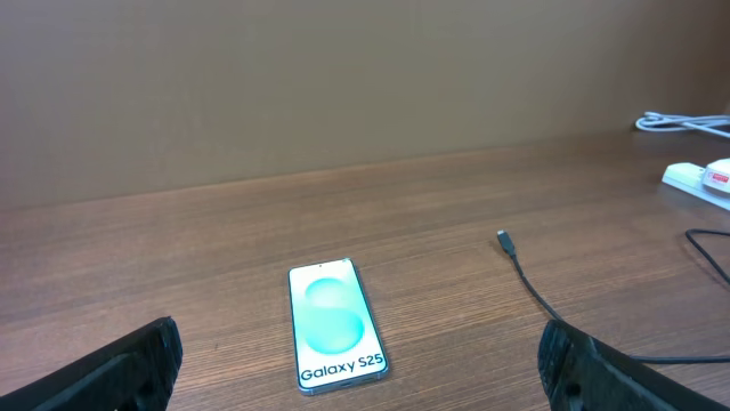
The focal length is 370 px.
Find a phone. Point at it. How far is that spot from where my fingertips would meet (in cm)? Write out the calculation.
Where the fingertips would meet: pixel (361, 337), depth ≈ 9.5 cm
Phone: pixel (338, 347), depth ≈ 30.0 cm
Forward = object depth − fingertip depth = 30.0 − 9.5 = 20.5 cm
Right of the fingertips ≈ -2.1 cm
Down from the fingertips ≈ 8.1 cm
Straight-line distance = √(forward² + right² + down²) = √(20.5² + (-2.1)² + 8.1²) = 22.1 cm
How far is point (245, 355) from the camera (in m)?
0.30
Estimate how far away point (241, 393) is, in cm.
27.5
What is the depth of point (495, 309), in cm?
34.2
